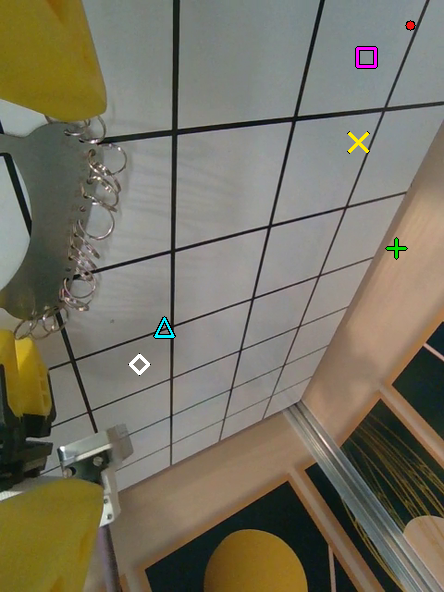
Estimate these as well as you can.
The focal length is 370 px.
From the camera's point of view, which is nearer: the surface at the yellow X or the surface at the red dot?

The surface at the red dot

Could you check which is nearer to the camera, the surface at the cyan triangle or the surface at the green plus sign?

The surface at the cyan triangle

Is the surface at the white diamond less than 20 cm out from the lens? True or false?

False

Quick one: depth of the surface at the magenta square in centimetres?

Roughly 27.3 cm

